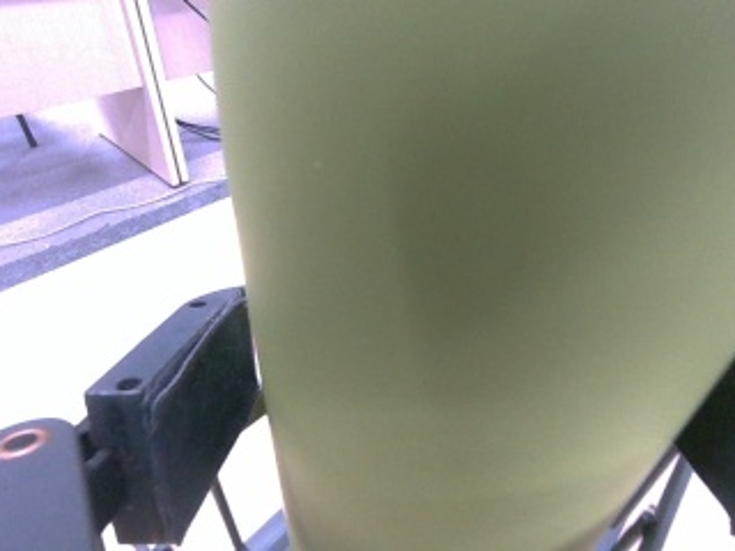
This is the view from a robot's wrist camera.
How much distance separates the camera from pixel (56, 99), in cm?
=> 135.7 cm
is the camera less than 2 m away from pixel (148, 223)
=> Yep
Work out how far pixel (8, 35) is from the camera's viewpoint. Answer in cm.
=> 121.4 cm
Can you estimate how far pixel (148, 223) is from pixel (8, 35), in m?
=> 0.546 m
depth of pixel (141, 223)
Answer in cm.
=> 154.1 cm
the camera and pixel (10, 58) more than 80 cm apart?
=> Yep
